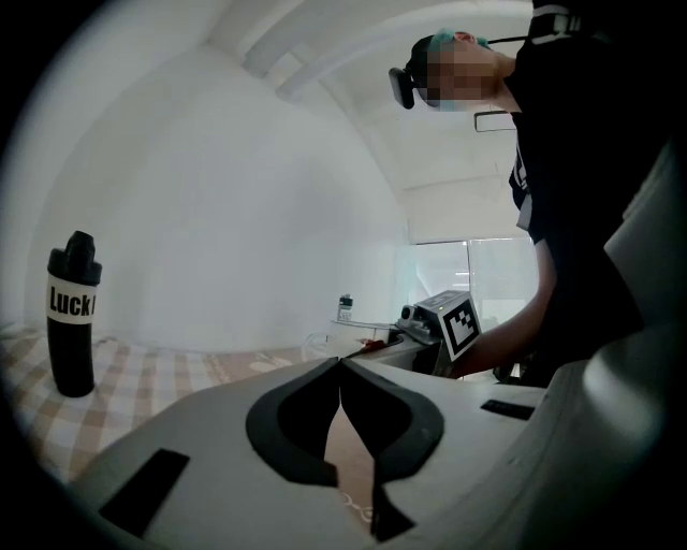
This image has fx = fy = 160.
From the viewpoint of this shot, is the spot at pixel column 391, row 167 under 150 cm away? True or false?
False.
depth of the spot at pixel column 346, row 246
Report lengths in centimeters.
96 cm.
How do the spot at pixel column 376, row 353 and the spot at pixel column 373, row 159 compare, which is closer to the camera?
The spot at pixel column 376, row 353.
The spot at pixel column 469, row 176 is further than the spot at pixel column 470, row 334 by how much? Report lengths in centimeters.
184 cm.
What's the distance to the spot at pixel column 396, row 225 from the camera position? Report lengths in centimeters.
186 cm.
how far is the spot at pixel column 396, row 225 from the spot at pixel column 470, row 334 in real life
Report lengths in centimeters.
189 cm.
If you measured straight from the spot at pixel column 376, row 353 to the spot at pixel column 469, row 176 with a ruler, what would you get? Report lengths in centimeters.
322 cm.
